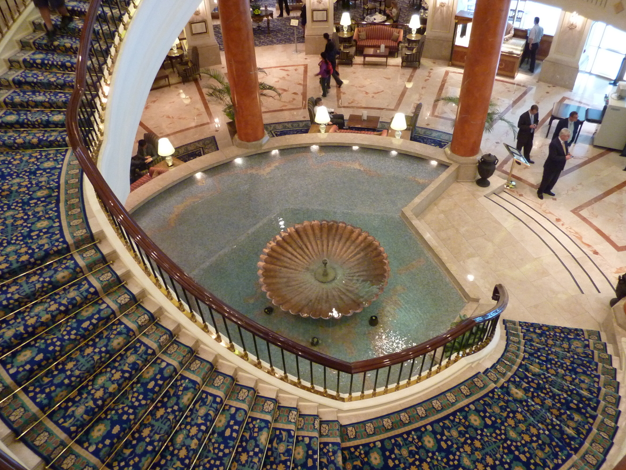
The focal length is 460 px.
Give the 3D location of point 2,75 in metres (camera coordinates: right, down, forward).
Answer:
(-3.35, -1.72, 4.94)

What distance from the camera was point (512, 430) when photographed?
3690mm

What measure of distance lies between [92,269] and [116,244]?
0.27 metres

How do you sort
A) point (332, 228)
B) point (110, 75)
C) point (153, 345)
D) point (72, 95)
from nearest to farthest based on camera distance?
point (153, 345) < point (72, 95) < point (110, 75) < point (332, 228)

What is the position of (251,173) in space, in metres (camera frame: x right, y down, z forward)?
(-1.04, -1.04, 7.76)

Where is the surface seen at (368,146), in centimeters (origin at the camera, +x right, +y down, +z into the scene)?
(99, -158, 818)

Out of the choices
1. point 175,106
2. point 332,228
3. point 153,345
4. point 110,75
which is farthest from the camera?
point 175,106

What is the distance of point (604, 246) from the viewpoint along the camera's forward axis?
6.61m

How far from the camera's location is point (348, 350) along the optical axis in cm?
506

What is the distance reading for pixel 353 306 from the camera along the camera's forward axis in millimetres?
5177

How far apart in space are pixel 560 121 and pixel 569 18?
382 cm

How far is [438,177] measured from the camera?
7.44m

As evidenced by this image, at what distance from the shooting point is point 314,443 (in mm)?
3527

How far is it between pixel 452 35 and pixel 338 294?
31.8 ft

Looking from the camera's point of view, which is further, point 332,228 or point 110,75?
point 332,228

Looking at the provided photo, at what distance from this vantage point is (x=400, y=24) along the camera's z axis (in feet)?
43.0

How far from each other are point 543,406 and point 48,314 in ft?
13.3

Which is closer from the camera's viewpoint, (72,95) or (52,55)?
(72,95)

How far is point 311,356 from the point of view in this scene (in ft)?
11.5

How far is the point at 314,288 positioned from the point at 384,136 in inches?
160

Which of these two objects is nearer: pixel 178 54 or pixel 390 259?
pixel 390 259

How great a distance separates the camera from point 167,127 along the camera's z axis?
9.73 m

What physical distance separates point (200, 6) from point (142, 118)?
3.53 meters
